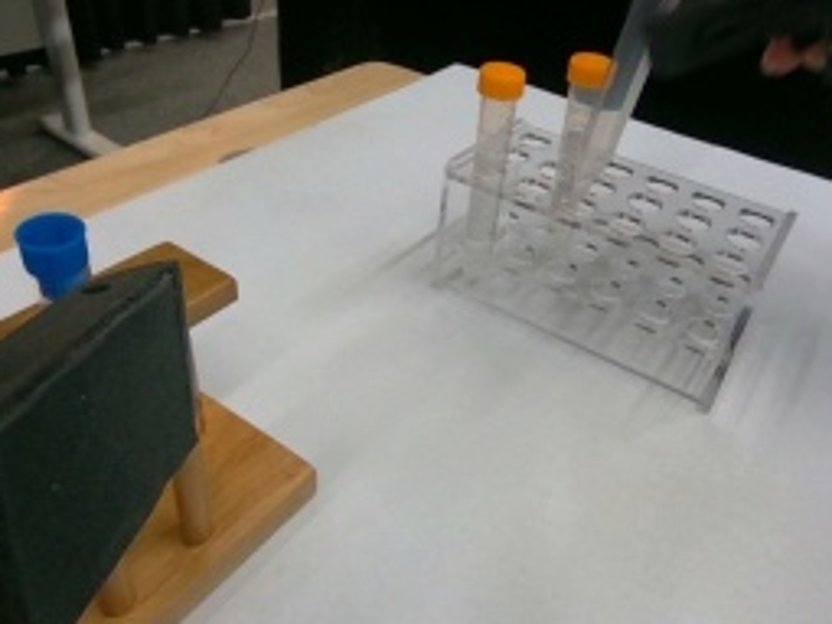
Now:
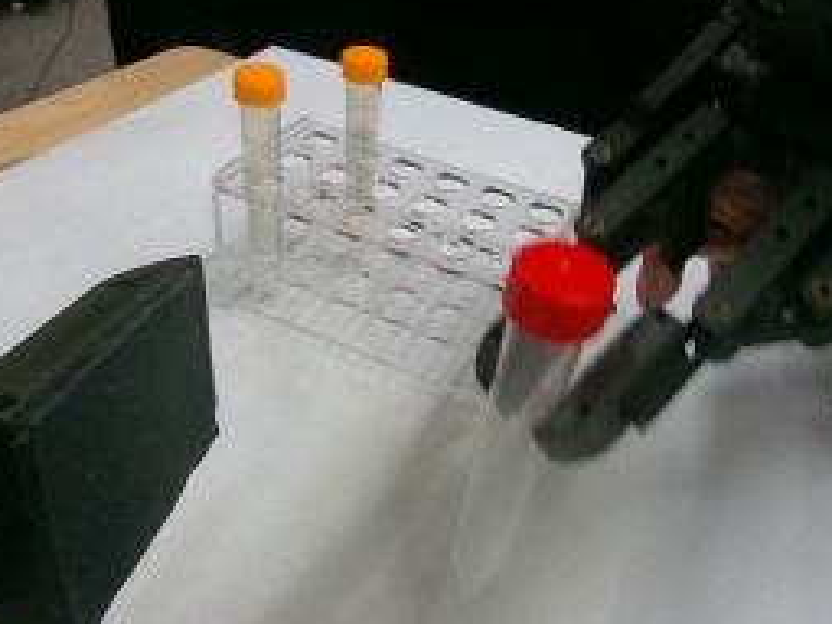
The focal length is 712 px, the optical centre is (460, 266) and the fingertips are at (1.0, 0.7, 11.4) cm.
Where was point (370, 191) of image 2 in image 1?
[585, 188]
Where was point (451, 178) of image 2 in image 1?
[661, 182]
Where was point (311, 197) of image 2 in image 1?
[534, 189]
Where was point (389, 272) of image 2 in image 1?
[602, 263]
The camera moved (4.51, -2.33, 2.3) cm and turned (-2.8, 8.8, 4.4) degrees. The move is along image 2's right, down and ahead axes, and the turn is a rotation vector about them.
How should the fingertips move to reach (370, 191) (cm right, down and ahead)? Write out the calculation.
In image 1: (585, 188)
Lens distortion: small
Without the rotation = (585, 188) rotated by (2.8, -8.8, -4.4) degrees = (467, 149)
Shift in x = 467 - 370 = 97 px
Pixels from centre = 467 - 460 = 7 px
Depth = (focal length · move right - pixels from centre · move ahead) / shift = (712 · 4.51 - 7 · 2.3) / 97 = (3211.12 - 16.1) / 97 = 3195.02 / 97 = 32.9 cm
Right of the camera = (x - centre x) · depth / focal length = (370 - 460) · 32.9 / 712 = -4.2 cm
Down from the camera = (y - centre y) · depth / focal length = (191 - 266) · 32.9 / 712 = -3.5 cm
From the fingertips = (right, down, depth) - fingertips = (-4.2, -3.5, 32.9) - (1.0, 0.7, 11.4) = (-5.2, -4.2, 21.5) cm
Between the fingers? no
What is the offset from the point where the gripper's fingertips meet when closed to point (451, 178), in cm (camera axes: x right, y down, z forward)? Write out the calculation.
In image 1: (661, 182)
Lens distortion: small
Without the rotation = (661, 182) rotated by (2.8, -8.8, -4.4) degrees = (540, 139)
Shift in x = 540 - 451 = 89 px
Pixels from centre = 540 - 460 = 80 px
Depth = (focal length · move right - pixels from centre · move ahead) / shift = (712 · 4.51 - 80 · 2.3) / 89 = (3211.12 - 184) / 89 = 3027.12 / 89 = 34.0 cm
Right of the camera = (x - centre x) · depth / focal length = (451 - 460) · 34.0 / 712 = -0.4 cm
Down from the camera = (y - centre y) · depth / focal length = (178 - 266) · 34.0 / 712 = -4.2 cm
From the fingertips = (right, down, depth) - fingertips = (-0.4, -4.2, 34.0) - (1.0, 0.7, 11.4) = (-1.4, -4.9, 22.6) cm
Between the fingers? no
